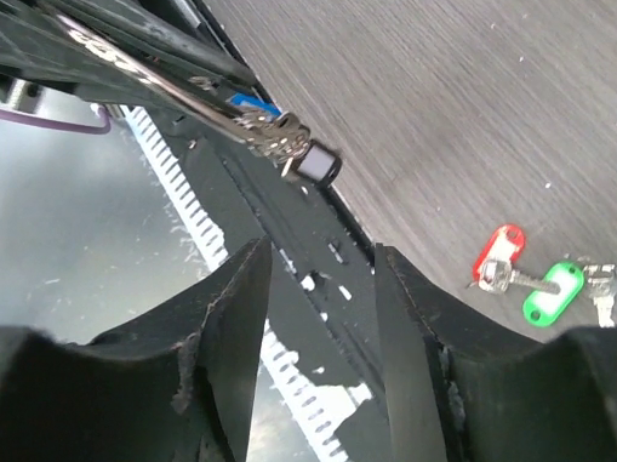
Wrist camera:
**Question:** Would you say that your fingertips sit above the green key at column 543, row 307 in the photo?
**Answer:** Yes.

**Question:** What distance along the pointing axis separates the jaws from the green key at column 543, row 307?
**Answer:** 6.6 centimetres.

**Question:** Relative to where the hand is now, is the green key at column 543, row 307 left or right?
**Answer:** Right.

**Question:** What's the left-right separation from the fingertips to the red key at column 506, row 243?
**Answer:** 12.7 centimetres to the right.

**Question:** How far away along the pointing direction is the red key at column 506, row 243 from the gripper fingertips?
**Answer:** 10.7 centimetres.

